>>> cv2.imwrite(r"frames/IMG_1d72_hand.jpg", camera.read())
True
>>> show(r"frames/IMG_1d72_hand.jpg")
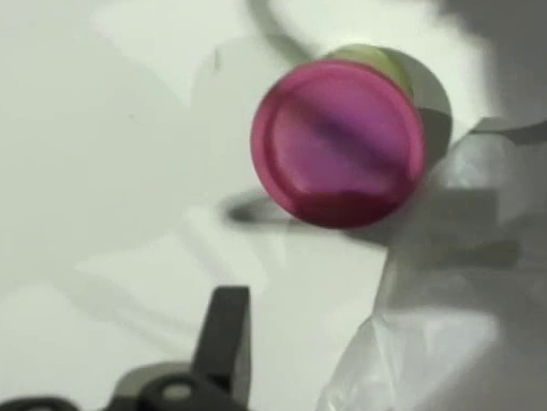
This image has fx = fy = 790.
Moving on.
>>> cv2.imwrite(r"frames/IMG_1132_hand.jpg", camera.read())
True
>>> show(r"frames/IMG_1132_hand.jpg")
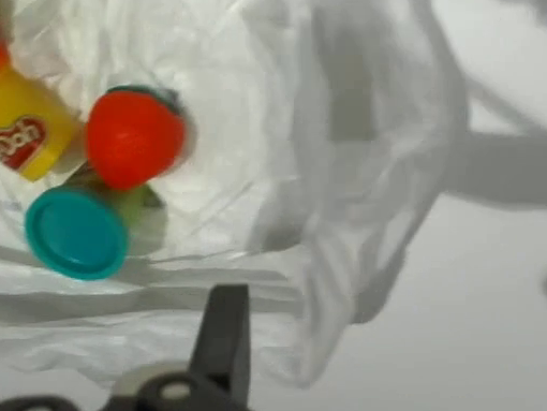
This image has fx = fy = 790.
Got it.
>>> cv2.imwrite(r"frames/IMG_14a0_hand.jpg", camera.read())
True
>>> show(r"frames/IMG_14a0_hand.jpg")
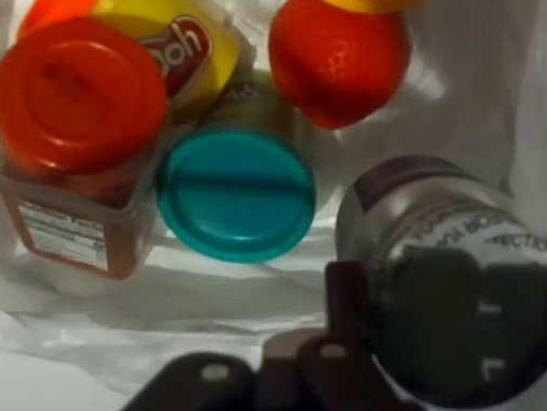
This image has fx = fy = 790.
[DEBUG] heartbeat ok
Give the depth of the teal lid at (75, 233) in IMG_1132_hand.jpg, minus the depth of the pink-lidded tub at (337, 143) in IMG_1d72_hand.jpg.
14.9 cm
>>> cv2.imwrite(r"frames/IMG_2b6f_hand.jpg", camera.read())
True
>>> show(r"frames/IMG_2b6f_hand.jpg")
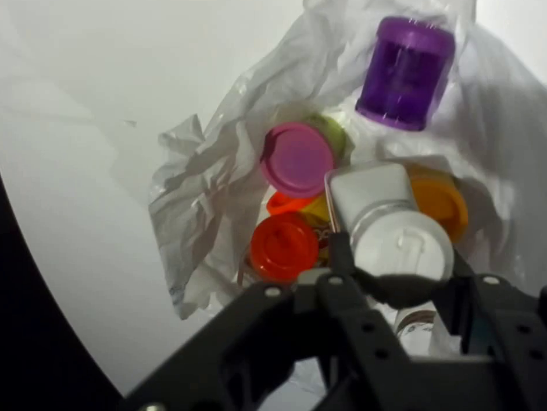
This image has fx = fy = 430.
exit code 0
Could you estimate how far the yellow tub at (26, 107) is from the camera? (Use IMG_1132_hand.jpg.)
37.1 cm
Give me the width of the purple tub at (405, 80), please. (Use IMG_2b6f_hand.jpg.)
4.8 cm
